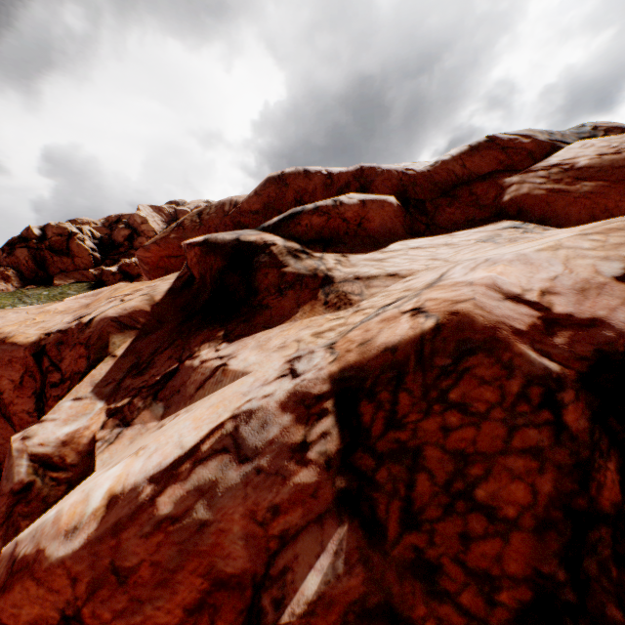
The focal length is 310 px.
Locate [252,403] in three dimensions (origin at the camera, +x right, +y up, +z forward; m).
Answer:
(-1.21, -1.84, 6.28)

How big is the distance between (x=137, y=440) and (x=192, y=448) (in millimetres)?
4549

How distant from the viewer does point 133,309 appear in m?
14.3

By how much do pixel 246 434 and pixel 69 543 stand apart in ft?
9.55

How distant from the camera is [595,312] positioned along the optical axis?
4.88 metres

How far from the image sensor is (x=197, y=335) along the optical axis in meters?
12.2

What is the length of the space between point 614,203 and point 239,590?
59.3 ft

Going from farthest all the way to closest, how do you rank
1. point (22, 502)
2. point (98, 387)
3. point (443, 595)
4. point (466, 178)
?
point (466, 178), point (98, 387), point (22, 502), point (443, 595)

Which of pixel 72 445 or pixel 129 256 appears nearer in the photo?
pixel 72 445

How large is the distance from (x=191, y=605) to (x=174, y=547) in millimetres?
939

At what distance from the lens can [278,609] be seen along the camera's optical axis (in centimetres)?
410

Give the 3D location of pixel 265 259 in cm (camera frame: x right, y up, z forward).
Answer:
(-198, 223, 1307)

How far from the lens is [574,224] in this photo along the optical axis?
13320mm

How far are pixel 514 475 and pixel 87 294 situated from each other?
22.9 metres

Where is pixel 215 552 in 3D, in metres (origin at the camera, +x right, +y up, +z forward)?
(-1.46, -3.60, 4.69)

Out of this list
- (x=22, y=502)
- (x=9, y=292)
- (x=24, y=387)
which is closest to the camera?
(x=22, y=502)

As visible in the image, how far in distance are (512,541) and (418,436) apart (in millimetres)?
1522

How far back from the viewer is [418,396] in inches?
195

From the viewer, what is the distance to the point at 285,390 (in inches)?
246

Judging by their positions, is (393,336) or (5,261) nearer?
(393,336)

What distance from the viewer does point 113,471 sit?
596 centimetres

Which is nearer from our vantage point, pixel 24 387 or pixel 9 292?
pixel 24 387

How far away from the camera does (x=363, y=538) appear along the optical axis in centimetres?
441
